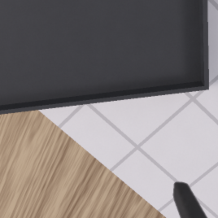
- range the spot at pixel (8, 146) to the tray at (2, 14): 8.9 cm.
- estimated depth of the tray at (2, 14): 28.2 cm.
- the spot at pixel (72, 71) distance from viewpoint: 29.9 cm.
- distance from camera to the spot at pixel (132, 74): 30.2 cm.
- sensor-to-spot at pixel (195, 129) distance: 32.4 cm.
- range to the spot at pixel (29, 63): 29.5 cm.
- the spot at pixel (72, 71) distance from the spot at pixel (94, 168): 7.1 cm.
- d(the spot at pixel (132, 74), the spot at pixel (195, 129)): 5.7 cm.
